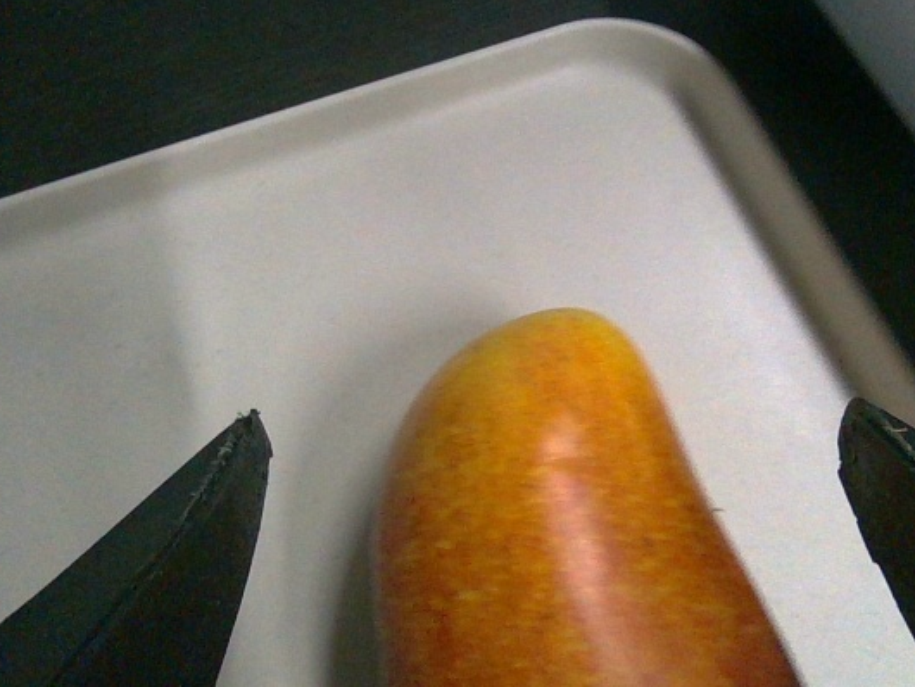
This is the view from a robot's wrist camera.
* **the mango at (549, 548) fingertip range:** 1.5 centimetres
